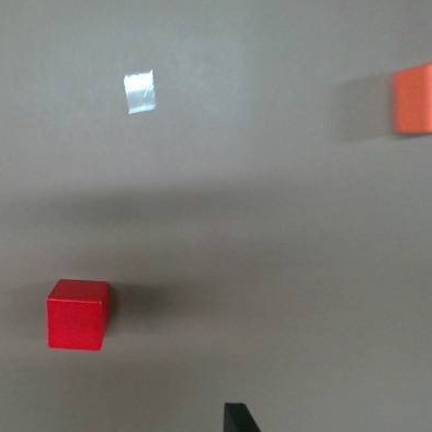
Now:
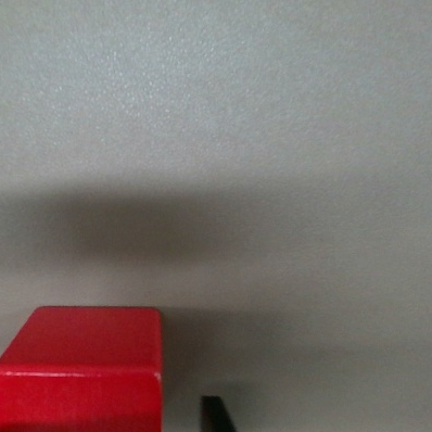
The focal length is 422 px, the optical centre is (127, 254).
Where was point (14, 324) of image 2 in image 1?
[50, 285]
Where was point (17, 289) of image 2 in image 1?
[52, 271]
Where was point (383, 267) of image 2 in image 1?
[194, 270]
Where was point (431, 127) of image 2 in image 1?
[208, 219]
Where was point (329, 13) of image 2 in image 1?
[170, 178]
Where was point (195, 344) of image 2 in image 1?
[121, 297]
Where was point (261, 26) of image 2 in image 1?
[145, 181]
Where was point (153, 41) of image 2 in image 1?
[107, 184]
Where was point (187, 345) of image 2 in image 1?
[118, 297]
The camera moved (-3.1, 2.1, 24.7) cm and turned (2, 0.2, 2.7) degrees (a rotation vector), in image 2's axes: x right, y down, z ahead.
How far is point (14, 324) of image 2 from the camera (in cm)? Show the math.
Same point in image 1: (50, 285)
Lens distortion: small
Corrected for the turn = (50, 285) rotated by (-2, -0.2, -2.7) degrees = (50, 304)
Parallax in x = 50 - 14 = 36 px
Pixels from centre = 50 - 127 = -77 px
Depth = (focal length * move right - pixels from centre * move ahead) / parallax = (422 * (-3.1) - (-77) * 24.7) / 36 = (-1308.2 - (-1901.9)) / 36 = 593.7 / 36 = 16.5 cm
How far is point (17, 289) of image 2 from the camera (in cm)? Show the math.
Same point in image 1: (52, 271)
Lens distortion: small
Corrected for the turn = (52, 271) rotated by (-2, -0.2, -2.7) degrees = (52, 289)
Parallax in x = 52 - 17 = 35 px
Pixels from centre = 52 - 127 = -75 px
Depth = (focal length * move right - pixels from centre * move ahead) / parallax = (422 * (-3.1) - (-75) * 24.7) / 35 = (-1308.2 - (-1852.5)) / 35 = 544.3 / 35 = 15.6 cm
